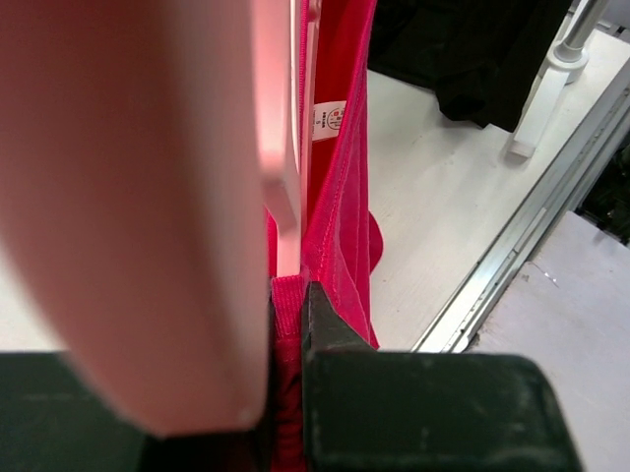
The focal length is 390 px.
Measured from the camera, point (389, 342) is 16.9 inches away.
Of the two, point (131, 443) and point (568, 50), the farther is point (568, 50).
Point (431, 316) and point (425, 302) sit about 0.7 inches from each other.
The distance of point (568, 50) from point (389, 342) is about 18.6 inches.
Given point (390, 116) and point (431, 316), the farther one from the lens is point (390, 116).
